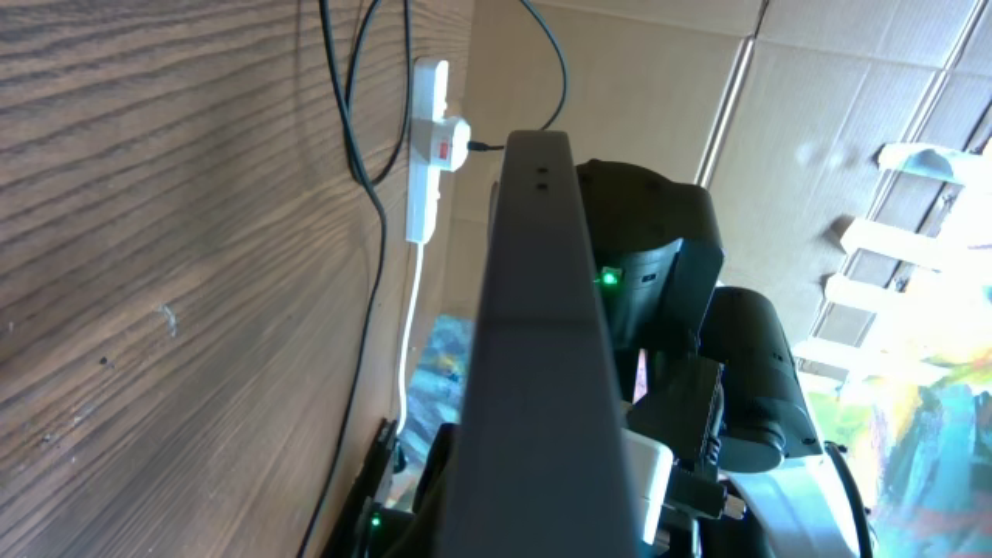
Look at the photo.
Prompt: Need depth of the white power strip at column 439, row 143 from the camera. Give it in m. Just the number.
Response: 0.529

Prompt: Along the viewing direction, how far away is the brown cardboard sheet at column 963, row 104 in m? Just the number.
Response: 0.808

